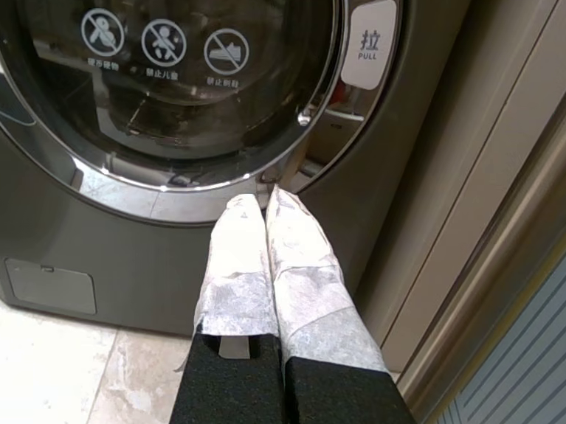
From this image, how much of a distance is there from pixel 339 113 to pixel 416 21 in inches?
5.26

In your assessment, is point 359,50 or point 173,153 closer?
point 359,50

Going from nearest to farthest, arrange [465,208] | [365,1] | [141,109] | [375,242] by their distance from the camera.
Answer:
[365,1], [141,109], [465,208], [375,242]

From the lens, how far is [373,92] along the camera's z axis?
2.009 feet

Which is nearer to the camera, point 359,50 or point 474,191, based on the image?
point 359,50

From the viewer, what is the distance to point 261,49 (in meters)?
0.584

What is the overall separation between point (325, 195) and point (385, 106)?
5.87 inches

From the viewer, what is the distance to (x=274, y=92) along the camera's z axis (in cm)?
61.8

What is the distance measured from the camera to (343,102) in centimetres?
61.5

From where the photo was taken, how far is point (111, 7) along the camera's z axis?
54.2 centimetres

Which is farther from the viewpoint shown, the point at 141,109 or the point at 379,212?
the point at 379,212

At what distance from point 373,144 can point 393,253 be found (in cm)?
22.7

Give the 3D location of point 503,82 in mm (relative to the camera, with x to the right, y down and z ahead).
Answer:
(260, -155, 605)

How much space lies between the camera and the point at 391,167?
0.699 metres

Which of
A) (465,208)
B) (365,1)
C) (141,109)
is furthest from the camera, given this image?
(465,208)

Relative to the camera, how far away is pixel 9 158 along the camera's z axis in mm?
657

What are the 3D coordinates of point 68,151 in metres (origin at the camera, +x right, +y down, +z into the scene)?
(-0.299, -0.085, 0.633)

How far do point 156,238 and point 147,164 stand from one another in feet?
0.437

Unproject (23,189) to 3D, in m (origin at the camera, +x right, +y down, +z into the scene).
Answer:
(-0.398, -0.036, 0.687)

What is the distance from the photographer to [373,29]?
0.567 meters

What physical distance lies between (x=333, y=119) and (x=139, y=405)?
0.560m

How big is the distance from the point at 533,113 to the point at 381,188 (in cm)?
20.9

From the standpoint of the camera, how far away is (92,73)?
58.8cm
